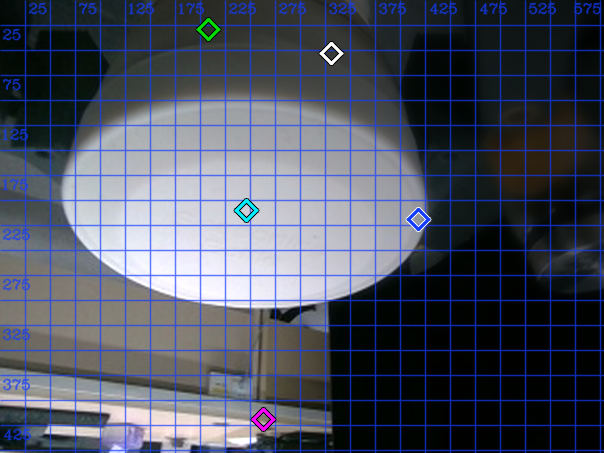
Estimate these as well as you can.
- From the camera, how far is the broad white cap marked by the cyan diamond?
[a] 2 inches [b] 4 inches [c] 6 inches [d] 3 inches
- d
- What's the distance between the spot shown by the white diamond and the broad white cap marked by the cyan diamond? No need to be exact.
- 1 inch.
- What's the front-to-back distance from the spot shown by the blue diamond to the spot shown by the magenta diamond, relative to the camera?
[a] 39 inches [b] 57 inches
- b
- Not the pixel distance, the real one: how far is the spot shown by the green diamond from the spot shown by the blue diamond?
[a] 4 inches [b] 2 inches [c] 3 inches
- b
